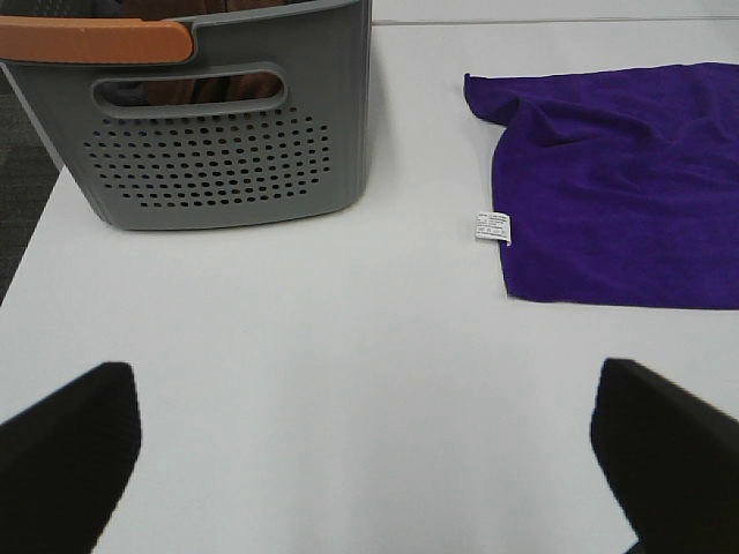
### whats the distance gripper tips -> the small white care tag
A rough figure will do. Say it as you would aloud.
thirty-seven centimetres

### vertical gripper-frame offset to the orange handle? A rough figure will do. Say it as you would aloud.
up: seven centimetres

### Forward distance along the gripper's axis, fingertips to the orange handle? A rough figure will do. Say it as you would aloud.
twenty-five centimetres

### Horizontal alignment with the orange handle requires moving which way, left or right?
left

